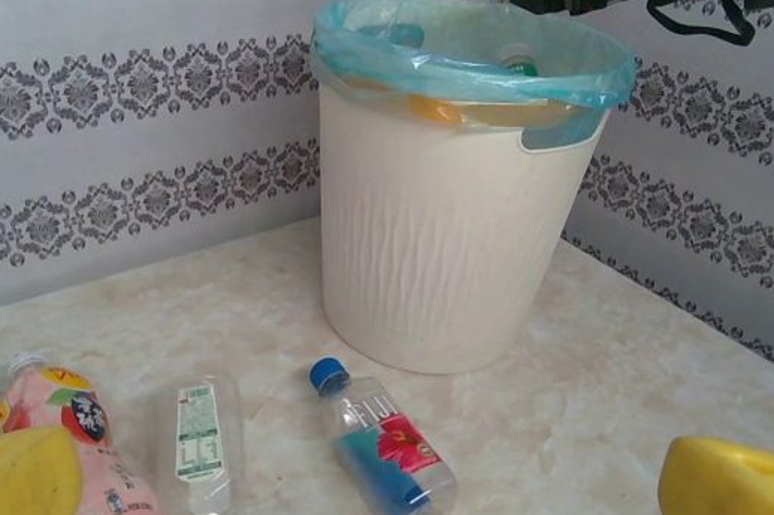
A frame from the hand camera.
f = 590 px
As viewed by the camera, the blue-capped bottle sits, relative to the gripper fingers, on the right.
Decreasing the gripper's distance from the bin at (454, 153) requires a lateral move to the right.
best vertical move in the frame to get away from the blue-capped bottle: up
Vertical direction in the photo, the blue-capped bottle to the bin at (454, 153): up.
